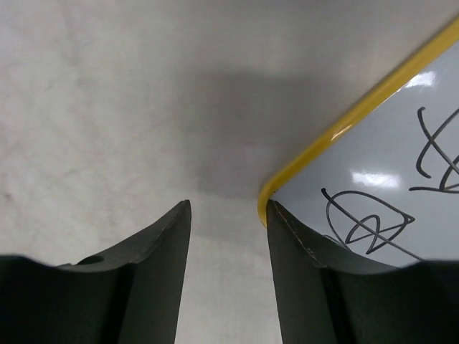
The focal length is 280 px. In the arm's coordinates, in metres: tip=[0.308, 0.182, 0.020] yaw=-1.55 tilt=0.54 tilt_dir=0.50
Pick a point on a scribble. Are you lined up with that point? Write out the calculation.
Scribble: at (448, 189)
Spot straight below the gripper: (232, 199)
Offset right in the picture ≈ 0.102 m
Offset up in the picture ≈ 0.018 m
Picture right, in the arm's axes = (cos(yaw), sin(yaw)) = (cos(-1.55), sin(-1.55)) = (0.021, -1.000)
Picture up, in the arm's axes = (-sin(yaw), cos(yaw)) = (1.000, 0.021)
Move = offset right · picture right + offset up · picture up = 0.102 · (0.021, -1.000) + 0.018 · (1.000, 0.021) = (0.020, -0.102) m
Goal = tip + move = (0.308, 0.182) + (0.020, -0.102) = (0.328, 0.080) m
Distance to move = √(0.020² + (-0.102)²) = 0.104 m
Lined up (within 0.02 m)? 0.104 ≥ 0.02, so no
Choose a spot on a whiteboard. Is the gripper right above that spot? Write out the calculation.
Whiteboard: at (380, 193)
Spot straight below the gripper: (232, 199)
Offset right in the picture ≈ 0.074 m
Offset up in the picture ≈ 0.012 m
Picture right, in the arm's axes = (cos(yaw), sin(yaw)) = (cos(-1.55), sin(-1.55)) = (0.021, -1.000)
Picture up, in the arm's axes = (-sin(yaw), cos(yaw)) = (1.000, 0.021)
Move = offset right · picture right + offset up · picture up = 0.074 · (0.021, -1.000) + 0.012 · (1.000, 0.021) = (0.014, -0.074) m
Goal = tip + move = (0.308, 0.182) + (0.014, -0.074) = (0.322, 0.108) m
Distance to move = √(0.014² + (-0.074)²) = 0.075 m
Lined up (within 0.02 m)? 0.075 ≥ 0.02, so no
